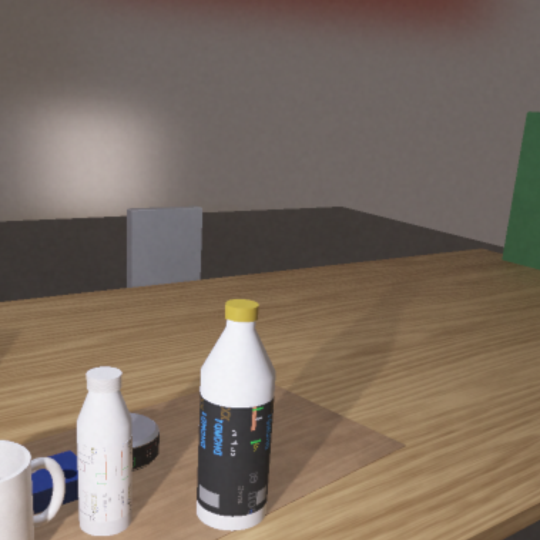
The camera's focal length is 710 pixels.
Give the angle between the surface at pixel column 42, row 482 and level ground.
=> 2 degrees
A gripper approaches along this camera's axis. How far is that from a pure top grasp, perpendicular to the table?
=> 76 degrees
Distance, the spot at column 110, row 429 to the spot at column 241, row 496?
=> 138 millimeters
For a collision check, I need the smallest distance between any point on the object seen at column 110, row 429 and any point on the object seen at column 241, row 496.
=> 62 millimeters
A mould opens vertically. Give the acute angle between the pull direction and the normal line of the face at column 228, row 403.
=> 90 degrees
